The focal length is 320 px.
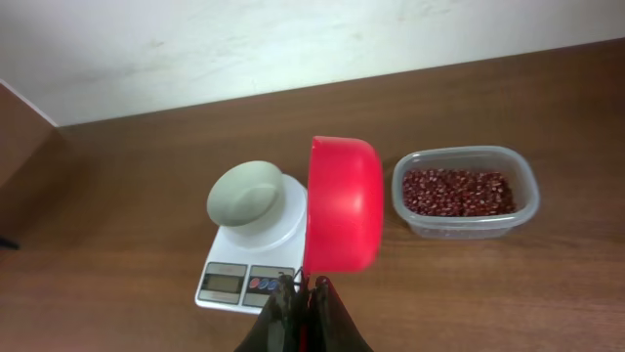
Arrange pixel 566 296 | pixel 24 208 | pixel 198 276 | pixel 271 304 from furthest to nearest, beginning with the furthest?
pixel 24 208
pixel 198 276
pixel 566 296
pixel 271 304

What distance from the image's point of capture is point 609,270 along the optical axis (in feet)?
1.157

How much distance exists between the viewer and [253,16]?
64.5 cm

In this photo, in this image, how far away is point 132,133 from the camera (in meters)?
0.843

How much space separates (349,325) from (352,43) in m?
0.674

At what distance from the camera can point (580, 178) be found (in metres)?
0.429

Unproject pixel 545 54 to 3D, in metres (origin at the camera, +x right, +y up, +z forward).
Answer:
(0.455, 0.234, 0.606)

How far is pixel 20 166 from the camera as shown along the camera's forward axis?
89.0 cm

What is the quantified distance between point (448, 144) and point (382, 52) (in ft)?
0.851

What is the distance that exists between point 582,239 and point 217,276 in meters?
0.479

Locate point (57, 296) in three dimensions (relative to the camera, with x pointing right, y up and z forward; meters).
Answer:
(-0.441, -0.212, 0.548)

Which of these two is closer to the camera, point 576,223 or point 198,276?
point 576,223

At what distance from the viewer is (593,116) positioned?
0.488 meters

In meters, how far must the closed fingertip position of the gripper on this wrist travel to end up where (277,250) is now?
0.374

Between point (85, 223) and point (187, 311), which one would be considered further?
point (85, 223)

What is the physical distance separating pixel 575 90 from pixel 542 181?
0.214m

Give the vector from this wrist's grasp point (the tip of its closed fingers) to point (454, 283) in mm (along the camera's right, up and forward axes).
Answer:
(178, -97, 293)

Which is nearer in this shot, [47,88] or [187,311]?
[187,311]

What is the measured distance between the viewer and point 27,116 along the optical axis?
3.031 ft

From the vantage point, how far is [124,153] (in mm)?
788

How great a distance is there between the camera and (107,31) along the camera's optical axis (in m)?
0.717

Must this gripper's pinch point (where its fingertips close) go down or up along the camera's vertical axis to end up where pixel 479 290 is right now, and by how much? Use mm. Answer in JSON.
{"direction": "down", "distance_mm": 103}

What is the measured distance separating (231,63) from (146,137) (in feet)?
0.971

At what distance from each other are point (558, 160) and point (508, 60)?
27.1 cm

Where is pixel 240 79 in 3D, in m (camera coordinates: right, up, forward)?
(-0.167, 0.231, 0.766)

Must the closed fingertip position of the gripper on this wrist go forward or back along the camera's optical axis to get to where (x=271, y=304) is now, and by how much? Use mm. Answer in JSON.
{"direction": "back", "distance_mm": 22}

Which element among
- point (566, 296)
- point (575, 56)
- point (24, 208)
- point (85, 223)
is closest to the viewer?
point (566, 296)
